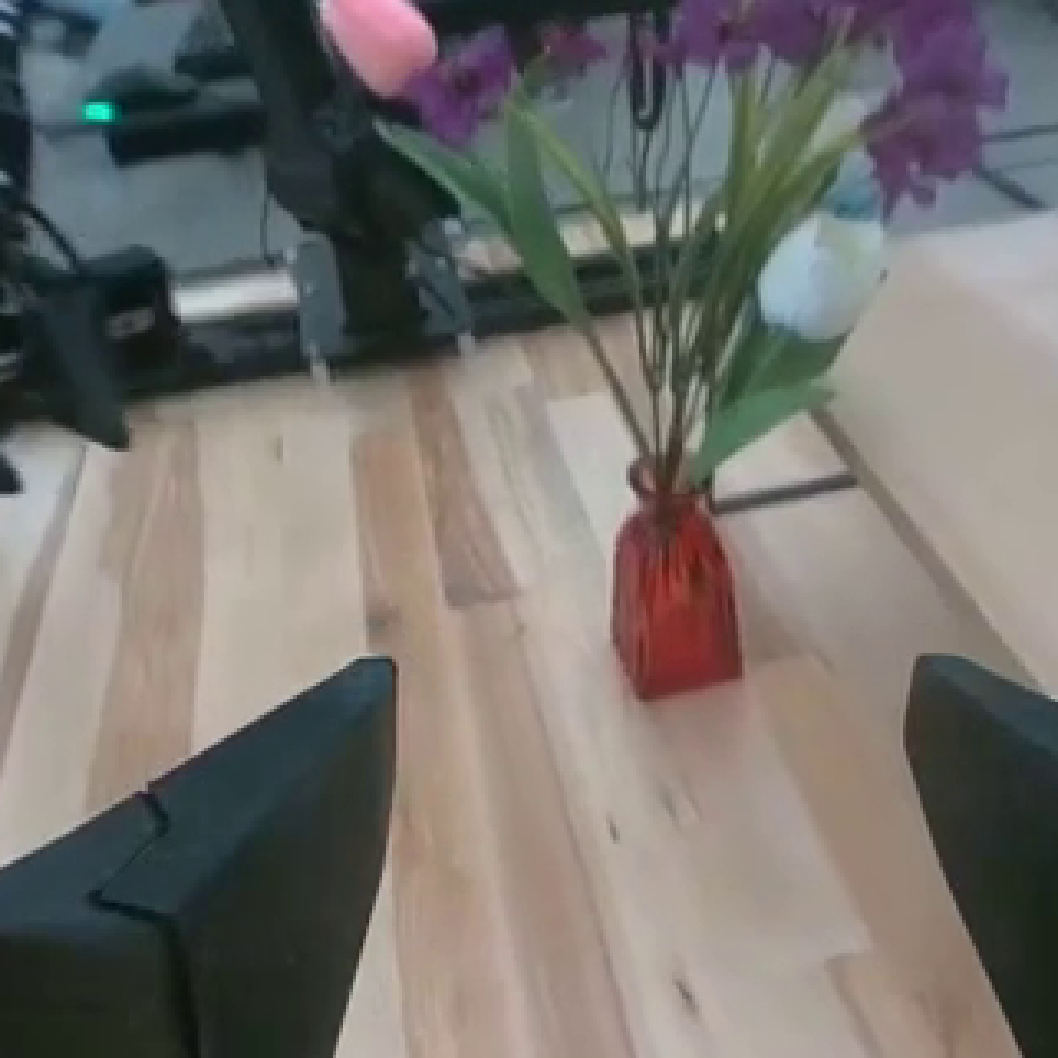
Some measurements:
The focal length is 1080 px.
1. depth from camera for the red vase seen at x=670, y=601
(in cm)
The red vase seen at x=670, y=601 sits about 48.3 centimetres away.
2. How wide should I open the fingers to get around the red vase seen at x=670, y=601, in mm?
Maybe 53 millimetres.
